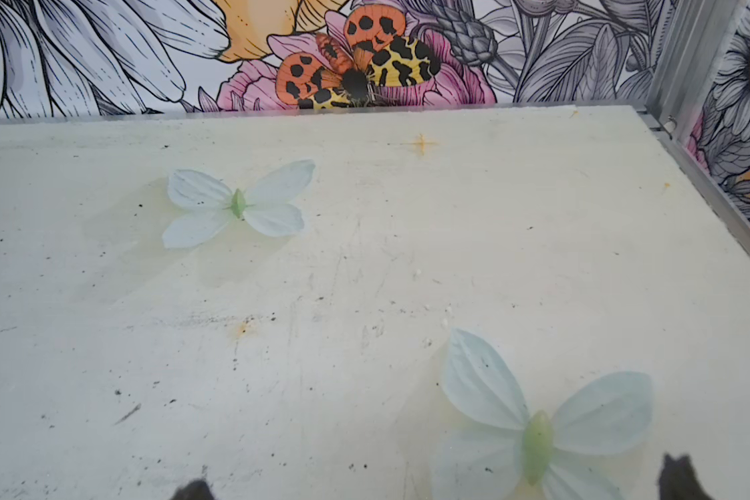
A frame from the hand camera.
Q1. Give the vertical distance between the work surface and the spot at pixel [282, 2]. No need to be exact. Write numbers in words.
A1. three inches

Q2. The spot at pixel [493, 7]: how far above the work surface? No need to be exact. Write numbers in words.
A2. three inches

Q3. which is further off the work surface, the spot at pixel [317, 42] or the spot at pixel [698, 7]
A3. the spot at pixel [698, 7]

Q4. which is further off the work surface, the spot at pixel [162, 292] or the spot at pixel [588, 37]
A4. the spot at pixel [588, 37]

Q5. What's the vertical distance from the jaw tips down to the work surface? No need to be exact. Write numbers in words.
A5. four inches

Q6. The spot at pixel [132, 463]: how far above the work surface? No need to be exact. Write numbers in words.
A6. zero inches

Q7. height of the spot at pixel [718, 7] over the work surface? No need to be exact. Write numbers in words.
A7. three inches

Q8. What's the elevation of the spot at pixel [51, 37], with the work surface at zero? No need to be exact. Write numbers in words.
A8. two inches

